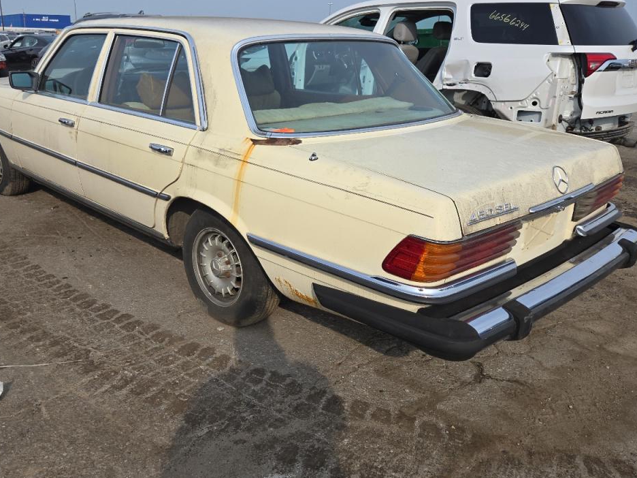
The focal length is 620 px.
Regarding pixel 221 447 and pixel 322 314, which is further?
pixel 322 314

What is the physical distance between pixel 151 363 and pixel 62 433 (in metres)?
0.66

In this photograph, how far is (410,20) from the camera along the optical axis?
7.88 m

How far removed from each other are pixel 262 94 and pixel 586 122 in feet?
14.8

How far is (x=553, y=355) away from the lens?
11.9ft

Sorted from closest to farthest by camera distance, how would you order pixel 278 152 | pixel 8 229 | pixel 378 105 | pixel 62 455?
pixel 62 455, pixel 278 152, pixel 378 105, pixel 8 229

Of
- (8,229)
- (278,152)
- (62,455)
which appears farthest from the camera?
(8,229)

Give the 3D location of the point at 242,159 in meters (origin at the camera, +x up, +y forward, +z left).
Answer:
(0.41, 3.17, 0.39)

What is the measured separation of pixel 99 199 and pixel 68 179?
451 mm

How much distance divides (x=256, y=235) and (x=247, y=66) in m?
1.03

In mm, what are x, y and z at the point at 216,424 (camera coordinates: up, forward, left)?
(-855, 2820, 470)

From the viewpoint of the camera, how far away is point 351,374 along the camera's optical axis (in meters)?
3.30

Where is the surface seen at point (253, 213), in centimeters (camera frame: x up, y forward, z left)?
(13, 313, 33)

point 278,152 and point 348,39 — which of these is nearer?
point 278,152

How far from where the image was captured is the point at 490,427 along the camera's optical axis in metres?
2.94

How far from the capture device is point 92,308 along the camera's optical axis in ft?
12.6

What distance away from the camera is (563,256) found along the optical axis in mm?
3352

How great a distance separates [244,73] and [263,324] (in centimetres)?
149

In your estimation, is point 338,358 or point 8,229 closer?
point 338,358

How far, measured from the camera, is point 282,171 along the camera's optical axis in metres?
2.98

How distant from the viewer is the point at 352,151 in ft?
10.1

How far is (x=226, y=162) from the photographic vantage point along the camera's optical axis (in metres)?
3.25

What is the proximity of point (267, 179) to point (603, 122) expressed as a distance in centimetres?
516
